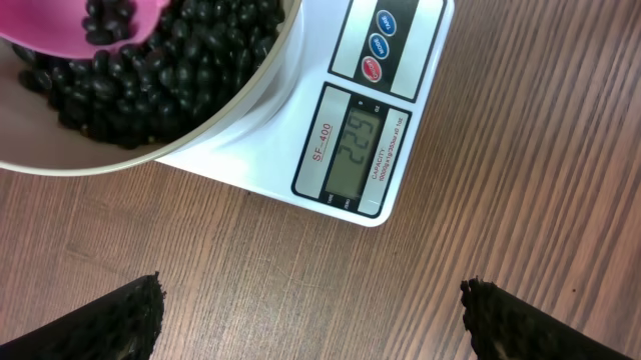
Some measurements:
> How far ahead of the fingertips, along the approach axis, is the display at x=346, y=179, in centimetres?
10.1 cm from the fingertips.
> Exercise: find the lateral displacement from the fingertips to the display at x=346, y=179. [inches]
0.6 in right to line up with the display at x=346, y=179.
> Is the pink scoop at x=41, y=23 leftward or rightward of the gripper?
Left, I think.
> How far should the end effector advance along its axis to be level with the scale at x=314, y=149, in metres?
Something like 0.106 m.
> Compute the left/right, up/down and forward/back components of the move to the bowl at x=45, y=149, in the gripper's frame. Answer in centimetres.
In gripper coordinates, the offset from the fingertips to the bowl at x=45, y=149 is 10.8 cm left, 2.8 cm up and 4.8 cm forward.
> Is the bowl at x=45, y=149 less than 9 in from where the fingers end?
Yes
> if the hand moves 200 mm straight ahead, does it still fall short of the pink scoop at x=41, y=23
No
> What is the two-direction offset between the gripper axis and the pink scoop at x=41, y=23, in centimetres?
In gripper coordinates, pointing the fingers straight at the pink scoop at x=41, y=23 calls for a shift of 13.2 cm left and 7.2 cm up.
